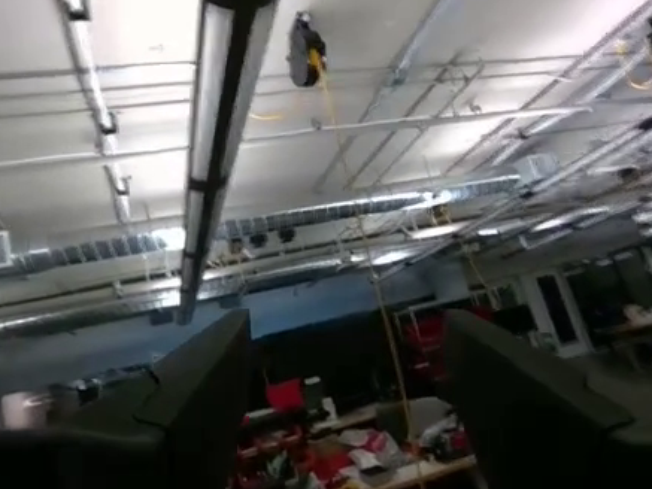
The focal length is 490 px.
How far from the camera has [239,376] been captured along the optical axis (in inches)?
3.56

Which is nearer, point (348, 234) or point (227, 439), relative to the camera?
point (227, 439)

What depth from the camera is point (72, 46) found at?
2271 mm

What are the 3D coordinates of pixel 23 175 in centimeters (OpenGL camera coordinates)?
(-204.1, 46.6, -312.3)

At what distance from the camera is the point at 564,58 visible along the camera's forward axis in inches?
141.42

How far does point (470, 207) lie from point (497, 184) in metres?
0.553

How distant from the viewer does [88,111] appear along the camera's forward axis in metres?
2.729

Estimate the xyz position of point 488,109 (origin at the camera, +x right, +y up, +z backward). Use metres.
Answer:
(1.306, 1.090, -3.976)

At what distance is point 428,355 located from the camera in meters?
4.992

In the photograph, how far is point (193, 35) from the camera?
2.430m

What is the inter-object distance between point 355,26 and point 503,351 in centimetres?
287.3

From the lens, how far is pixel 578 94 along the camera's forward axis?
13.532ft

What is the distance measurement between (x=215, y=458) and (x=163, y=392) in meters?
0.019

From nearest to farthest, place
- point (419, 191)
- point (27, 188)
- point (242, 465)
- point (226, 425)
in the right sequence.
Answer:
point (226, 425) → point (242, 465) → point (27, 188) → point (419, 191)

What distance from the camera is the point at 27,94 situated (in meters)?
2.480

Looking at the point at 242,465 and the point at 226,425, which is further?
the point at 242,465

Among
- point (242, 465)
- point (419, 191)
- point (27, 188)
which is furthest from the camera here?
point (419, 191)

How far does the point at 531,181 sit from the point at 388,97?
219.7 cm

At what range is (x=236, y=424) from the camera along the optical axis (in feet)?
0.293

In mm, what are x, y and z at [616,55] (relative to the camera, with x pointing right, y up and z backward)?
(2165, 1408, -3709)

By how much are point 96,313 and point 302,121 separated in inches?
119.67

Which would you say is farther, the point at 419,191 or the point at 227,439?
the point at 419,191

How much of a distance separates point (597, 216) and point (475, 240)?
1408 mm
